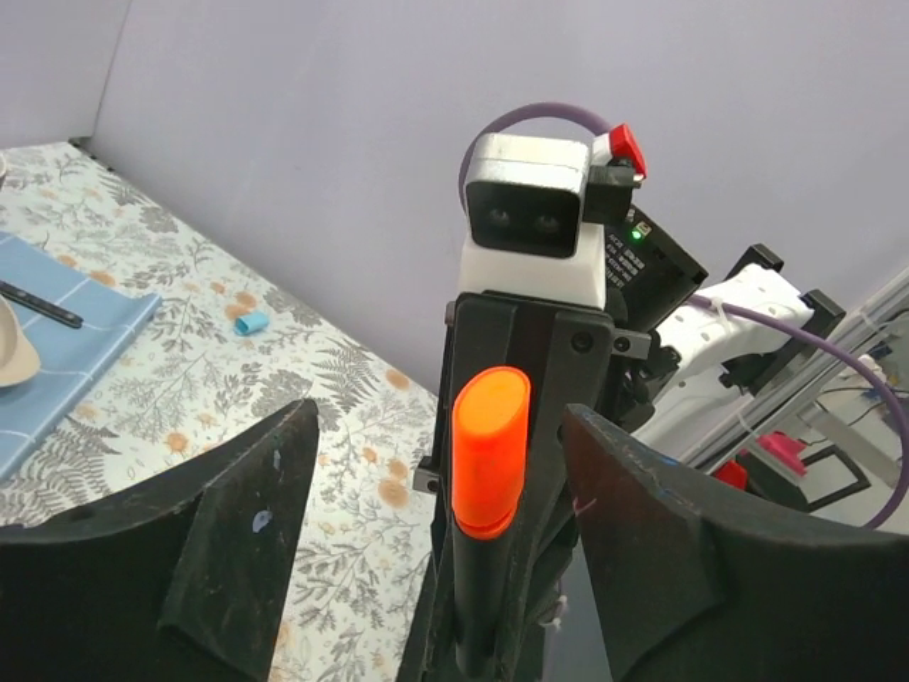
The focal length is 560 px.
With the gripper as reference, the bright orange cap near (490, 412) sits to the right.
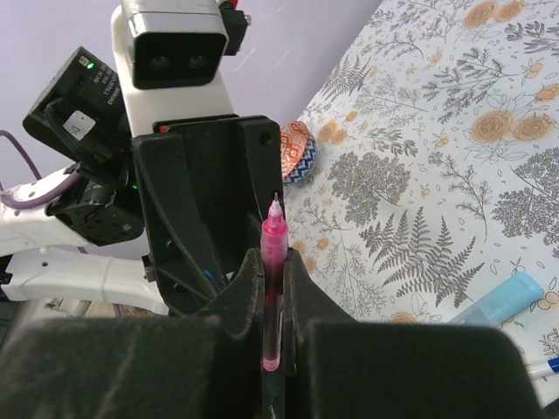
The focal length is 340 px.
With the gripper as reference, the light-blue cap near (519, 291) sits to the right.
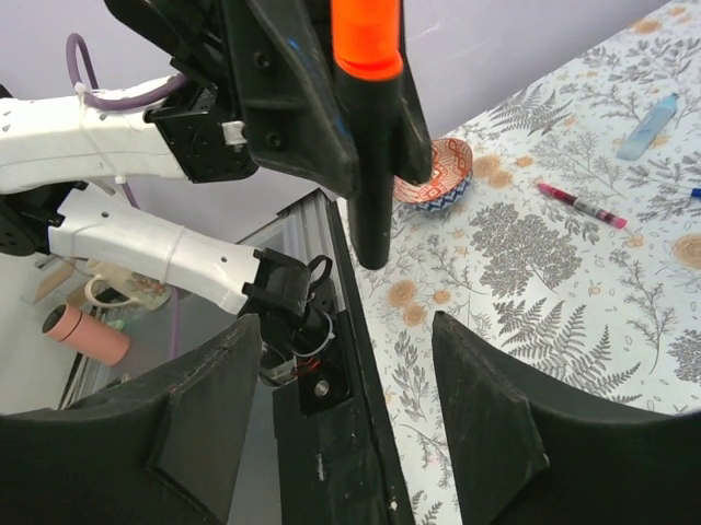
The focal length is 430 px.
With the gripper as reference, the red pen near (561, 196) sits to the right.
